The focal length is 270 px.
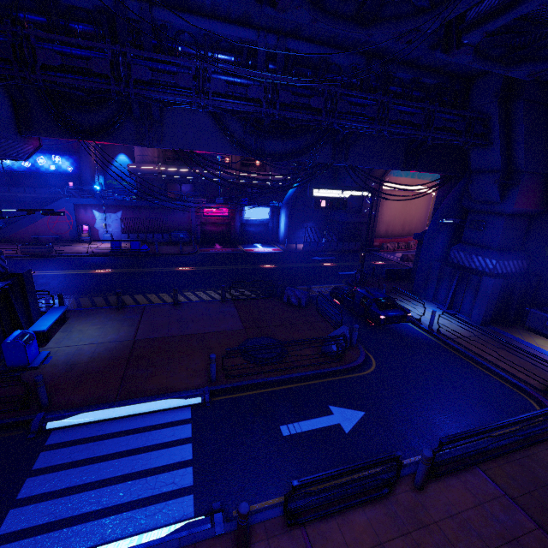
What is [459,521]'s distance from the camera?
19.7 ft

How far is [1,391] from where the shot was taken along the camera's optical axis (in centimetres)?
888

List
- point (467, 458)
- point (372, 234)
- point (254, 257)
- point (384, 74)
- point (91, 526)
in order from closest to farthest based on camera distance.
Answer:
point (91, 526)
point (467, 458)
point (384, 74)
point (254, 257)
point (372, 234)

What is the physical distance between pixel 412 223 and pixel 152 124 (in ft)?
124

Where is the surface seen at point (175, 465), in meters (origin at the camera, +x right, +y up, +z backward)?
(-2.53, -4.94, -7.07)

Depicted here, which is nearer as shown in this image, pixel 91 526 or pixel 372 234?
pixel 91 526

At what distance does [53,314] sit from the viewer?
12484 mm

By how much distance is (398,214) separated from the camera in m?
37.8

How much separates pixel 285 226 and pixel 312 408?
27854 millimetres

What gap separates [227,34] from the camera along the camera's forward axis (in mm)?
10516

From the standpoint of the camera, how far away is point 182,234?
32.1 metres

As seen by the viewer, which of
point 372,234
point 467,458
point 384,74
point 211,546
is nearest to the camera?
point 211,546

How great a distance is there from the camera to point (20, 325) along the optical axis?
11203 millimetres

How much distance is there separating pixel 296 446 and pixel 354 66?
50.0 ft

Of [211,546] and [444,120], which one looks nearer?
[211,546]

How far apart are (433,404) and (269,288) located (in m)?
12.6

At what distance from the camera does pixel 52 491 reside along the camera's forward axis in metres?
6.32

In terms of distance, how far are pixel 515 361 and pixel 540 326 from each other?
4.36 m

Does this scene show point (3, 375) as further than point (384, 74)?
No

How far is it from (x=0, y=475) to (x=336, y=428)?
8.73 metres

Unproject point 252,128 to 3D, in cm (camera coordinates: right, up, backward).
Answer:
(-104, 692, -1306)

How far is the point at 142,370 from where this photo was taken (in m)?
10.3

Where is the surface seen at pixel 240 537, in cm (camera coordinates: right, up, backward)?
(-64, -498, -518)
